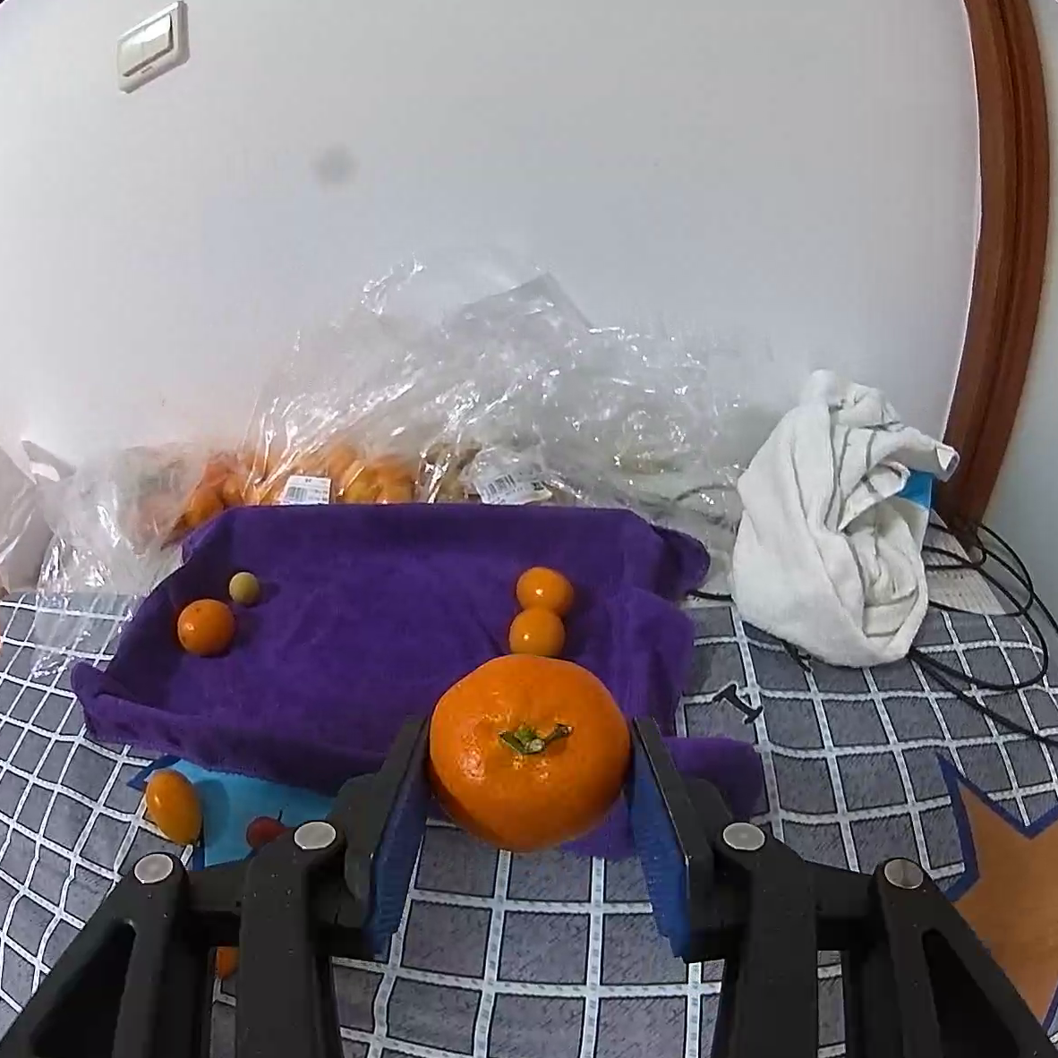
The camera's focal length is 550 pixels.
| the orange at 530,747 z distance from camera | 99 mm. |
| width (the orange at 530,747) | 39 mm. |
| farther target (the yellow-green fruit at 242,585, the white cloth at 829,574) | The yellow-green fruit. |
